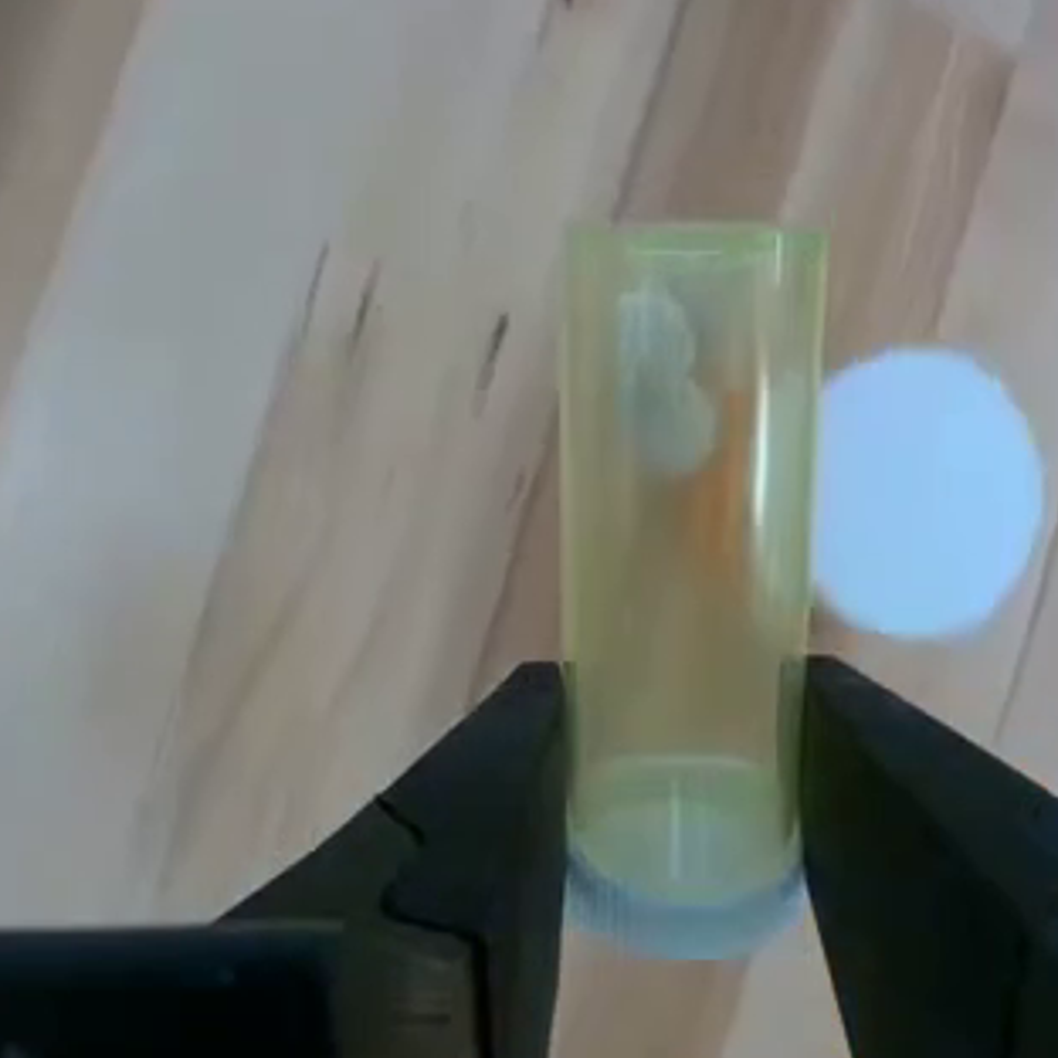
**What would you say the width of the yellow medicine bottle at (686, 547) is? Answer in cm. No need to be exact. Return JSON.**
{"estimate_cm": 2}

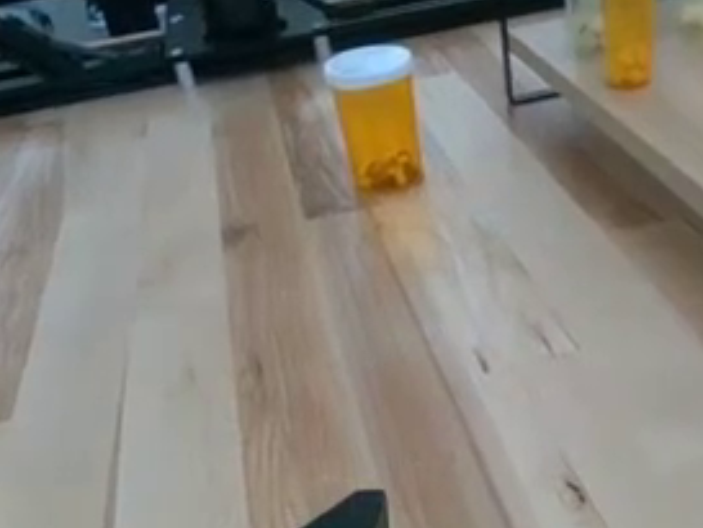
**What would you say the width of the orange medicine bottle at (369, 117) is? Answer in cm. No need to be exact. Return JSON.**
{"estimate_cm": 4}

